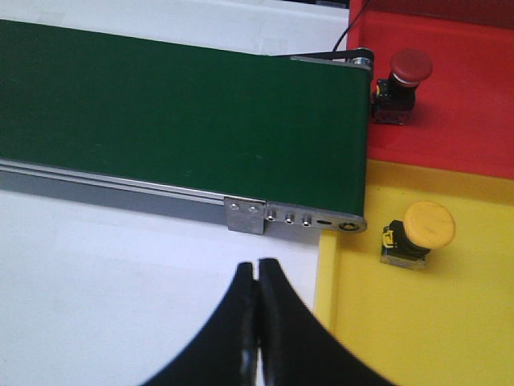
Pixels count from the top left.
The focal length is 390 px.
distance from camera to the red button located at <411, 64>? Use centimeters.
36.3 centimeters
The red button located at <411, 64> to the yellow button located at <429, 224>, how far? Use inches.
6.1 inches
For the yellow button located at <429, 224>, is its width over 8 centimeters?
no
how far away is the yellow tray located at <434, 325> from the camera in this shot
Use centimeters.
33.4 centimeters
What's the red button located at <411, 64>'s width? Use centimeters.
3.6 centimeters
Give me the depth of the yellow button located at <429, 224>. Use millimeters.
296 millimeters
